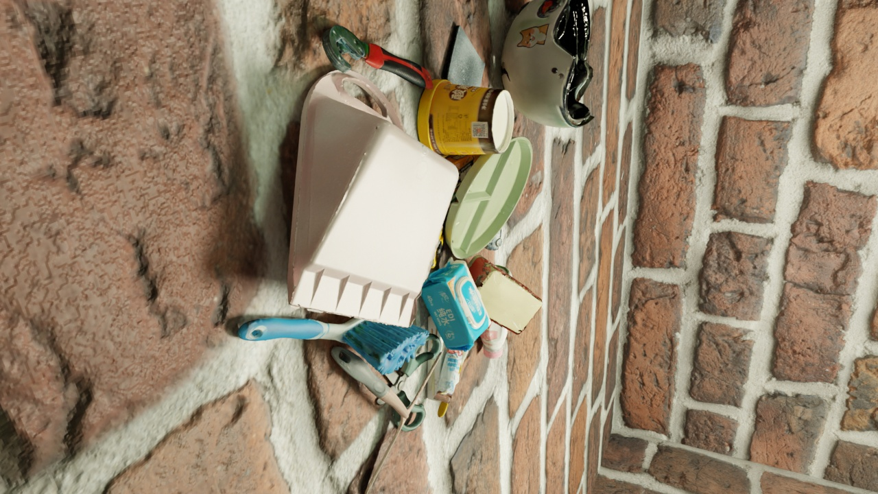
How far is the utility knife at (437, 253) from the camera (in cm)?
93.9
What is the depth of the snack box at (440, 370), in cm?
109.7
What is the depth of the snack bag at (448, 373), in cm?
106.3
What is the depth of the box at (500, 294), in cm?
114.1
